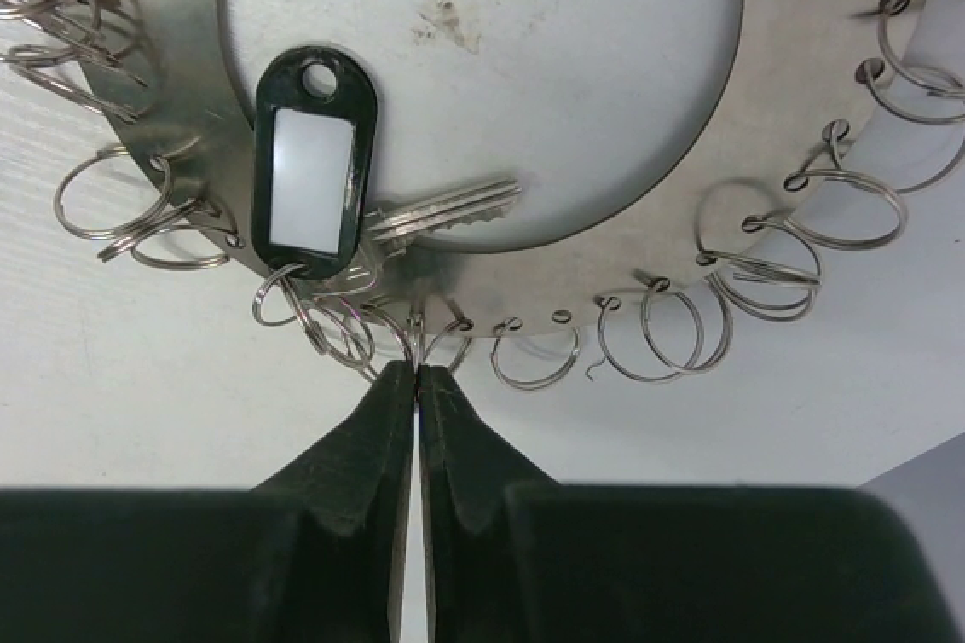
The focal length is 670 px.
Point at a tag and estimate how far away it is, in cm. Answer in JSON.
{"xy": [317, 111], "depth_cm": 12.1}
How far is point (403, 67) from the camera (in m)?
0.12
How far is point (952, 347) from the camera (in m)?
0.16
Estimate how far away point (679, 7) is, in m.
0.11
